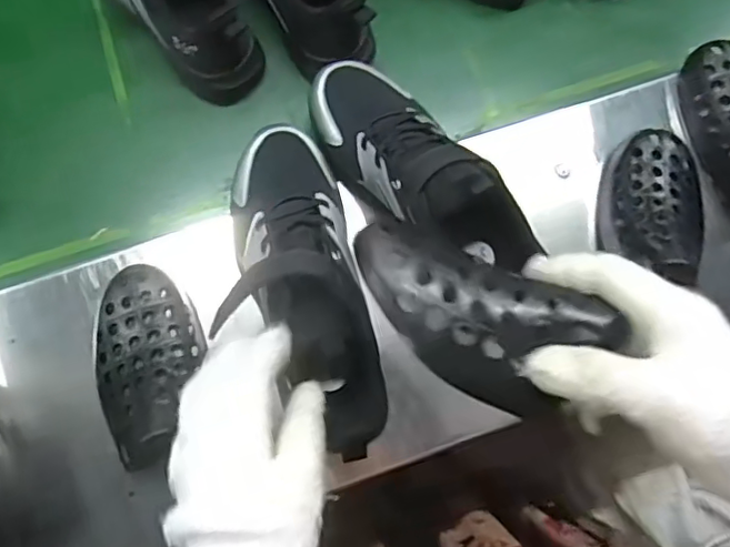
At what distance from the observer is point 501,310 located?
359 millimetres

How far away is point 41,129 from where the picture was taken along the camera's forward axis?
58.2cm

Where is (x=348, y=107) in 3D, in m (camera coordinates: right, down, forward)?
(-0.015, -0.139, 0.512)

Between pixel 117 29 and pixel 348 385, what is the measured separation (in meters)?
0.408

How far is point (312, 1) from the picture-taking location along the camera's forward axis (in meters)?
0.523

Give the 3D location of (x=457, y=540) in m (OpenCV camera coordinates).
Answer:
(0.081, 0.242, 0.660)

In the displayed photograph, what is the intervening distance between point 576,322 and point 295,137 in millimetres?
273

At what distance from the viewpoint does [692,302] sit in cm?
33.5

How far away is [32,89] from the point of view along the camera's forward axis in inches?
23.17

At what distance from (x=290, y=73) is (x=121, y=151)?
0.181 metres

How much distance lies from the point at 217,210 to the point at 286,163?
0.125m

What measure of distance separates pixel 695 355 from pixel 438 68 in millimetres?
417

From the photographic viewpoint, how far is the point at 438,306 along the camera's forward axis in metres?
0.362

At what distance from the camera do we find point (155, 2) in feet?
1.699

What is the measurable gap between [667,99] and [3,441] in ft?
2.157

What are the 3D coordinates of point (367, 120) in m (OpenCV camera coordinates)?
(0.000, -0.125, 0.502)

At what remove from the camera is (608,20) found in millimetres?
696

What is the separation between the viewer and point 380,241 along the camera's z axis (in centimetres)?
37.6
